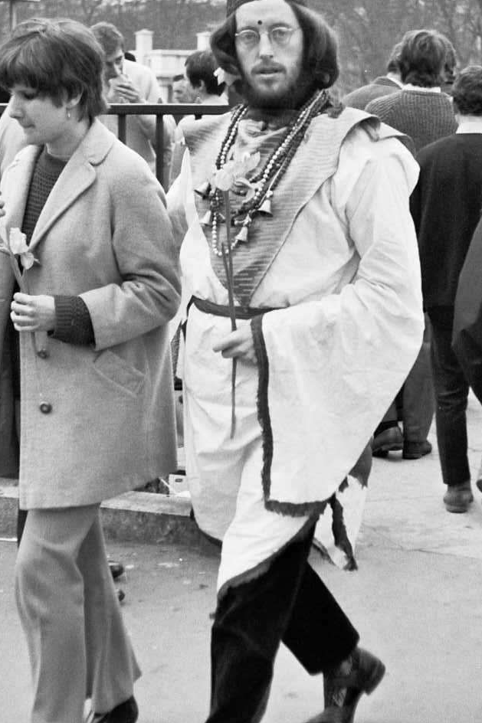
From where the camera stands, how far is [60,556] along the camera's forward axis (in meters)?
3.40

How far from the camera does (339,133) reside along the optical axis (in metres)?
3.15

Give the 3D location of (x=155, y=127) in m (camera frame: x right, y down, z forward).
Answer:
(-0.32, -0.87, 5.30)

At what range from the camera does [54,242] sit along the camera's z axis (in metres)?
3.43

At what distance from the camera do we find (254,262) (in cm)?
315

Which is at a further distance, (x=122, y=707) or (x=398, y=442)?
(x=398, y=442)

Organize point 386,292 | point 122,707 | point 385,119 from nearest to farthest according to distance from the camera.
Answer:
point 386,292, point 122,707, point 385,119

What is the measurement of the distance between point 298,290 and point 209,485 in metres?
0.49

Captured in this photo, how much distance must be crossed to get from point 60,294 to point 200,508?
61cm

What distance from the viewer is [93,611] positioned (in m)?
3.62

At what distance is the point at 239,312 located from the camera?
3.18 meters

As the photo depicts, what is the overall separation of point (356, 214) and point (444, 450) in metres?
2.80

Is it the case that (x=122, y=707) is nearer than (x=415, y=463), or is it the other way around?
(x=122, y=707)

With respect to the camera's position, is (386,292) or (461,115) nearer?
(386,292)

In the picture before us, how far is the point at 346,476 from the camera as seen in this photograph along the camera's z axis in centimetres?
334

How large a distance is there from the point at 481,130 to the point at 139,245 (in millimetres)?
2768

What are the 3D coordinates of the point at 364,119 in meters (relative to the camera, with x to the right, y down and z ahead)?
(0.28, -0.54, 3.18)

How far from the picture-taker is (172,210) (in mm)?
3626

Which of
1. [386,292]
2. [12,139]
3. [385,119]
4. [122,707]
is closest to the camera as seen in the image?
[386,292]

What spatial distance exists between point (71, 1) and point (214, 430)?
45.1 feet

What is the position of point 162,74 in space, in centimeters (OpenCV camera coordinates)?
(-89, -325, 1607)

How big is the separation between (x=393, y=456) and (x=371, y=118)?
3570mm

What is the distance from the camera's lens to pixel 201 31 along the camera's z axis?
588 inches
